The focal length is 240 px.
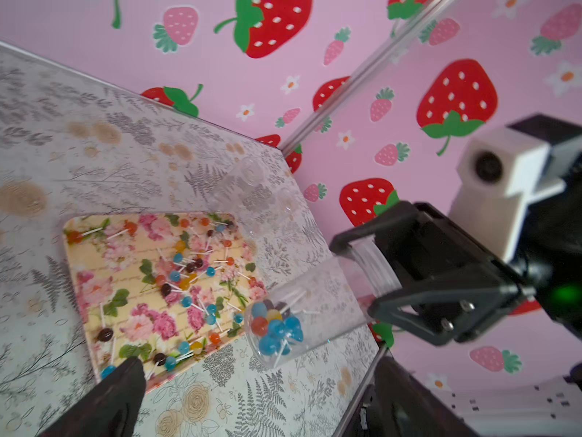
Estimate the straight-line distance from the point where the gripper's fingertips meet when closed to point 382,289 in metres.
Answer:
0.111

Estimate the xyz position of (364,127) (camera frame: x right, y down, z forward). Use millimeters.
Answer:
(230, -271, 829)

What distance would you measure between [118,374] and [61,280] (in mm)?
264

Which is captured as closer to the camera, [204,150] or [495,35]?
[204,150]

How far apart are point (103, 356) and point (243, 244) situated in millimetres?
283

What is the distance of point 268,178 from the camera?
0.725 meters

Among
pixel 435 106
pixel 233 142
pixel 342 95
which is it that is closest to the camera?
pixel 233 142

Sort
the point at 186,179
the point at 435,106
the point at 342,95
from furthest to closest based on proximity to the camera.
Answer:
the point at 342,95 > the point at 435,106 > the point at 186,179

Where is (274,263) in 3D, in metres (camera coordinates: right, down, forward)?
(-0.040, 0.096, 0.549)

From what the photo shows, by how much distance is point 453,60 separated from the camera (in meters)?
0.718

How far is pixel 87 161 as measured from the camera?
0.330 meters

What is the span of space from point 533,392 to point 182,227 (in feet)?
1.980

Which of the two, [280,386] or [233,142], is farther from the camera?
[233,142]

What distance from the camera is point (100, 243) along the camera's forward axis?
288 mm

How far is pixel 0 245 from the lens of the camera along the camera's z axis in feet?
0.714

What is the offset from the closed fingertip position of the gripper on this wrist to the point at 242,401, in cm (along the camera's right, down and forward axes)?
(-6.0, 19.5, 24.8)

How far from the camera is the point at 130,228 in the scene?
0.322m

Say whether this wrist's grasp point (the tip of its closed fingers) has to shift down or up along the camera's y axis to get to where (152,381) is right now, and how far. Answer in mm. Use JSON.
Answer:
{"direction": "down", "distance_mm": 124}

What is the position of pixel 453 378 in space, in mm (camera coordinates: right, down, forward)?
(445, 416, 722)

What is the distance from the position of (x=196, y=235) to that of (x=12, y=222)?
0.228m

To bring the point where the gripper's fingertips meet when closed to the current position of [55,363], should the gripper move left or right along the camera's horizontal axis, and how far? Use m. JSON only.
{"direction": "left", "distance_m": 0.221}

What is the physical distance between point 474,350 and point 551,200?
2.369 feet

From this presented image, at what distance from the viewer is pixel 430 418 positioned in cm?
6.9

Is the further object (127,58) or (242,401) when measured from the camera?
(127,58)

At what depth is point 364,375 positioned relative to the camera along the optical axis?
0.609m

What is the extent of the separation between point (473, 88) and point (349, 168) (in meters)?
0.349

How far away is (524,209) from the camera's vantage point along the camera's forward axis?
16.3 cm
